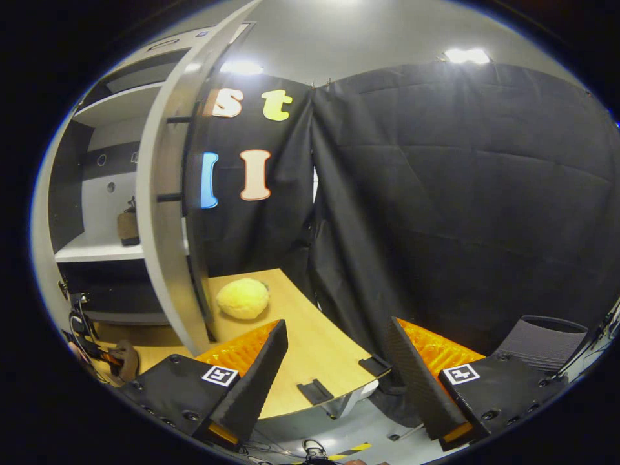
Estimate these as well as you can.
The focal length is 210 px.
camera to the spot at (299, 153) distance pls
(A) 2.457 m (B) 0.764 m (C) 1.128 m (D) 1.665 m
(C) 1.128 m
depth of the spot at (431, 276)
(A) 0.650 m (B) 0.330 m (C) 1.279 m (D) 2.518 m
(A) 0.650 m
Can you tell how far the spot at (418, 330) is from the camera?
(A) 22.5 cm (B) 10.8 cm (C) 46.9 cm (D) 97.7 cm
(B) 10.8 cm
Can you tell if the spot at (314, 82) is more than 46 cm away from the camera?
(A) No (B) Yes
(B) Yes
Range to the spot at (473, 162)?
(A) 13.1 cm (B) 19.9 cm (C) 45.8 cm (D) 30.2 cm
(C) 45.8 cm
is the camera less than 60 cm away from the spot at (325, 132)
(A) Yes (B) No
(B) No
